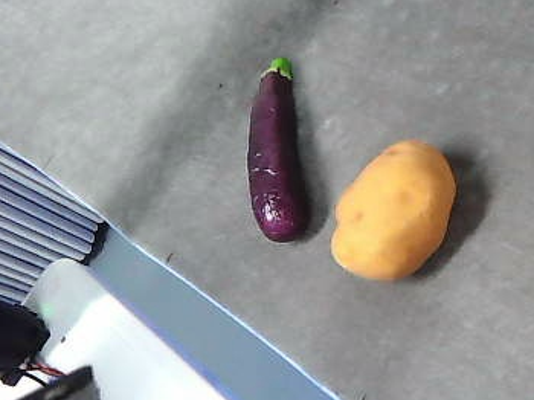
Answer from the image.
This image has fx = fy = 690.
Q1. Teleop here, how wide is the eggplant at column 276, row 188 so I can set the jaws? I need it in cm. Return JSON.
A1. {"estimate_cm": 3.5}

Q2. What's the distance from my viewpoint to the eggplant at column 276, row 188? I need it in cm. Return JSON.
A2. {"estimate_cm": 47.2}

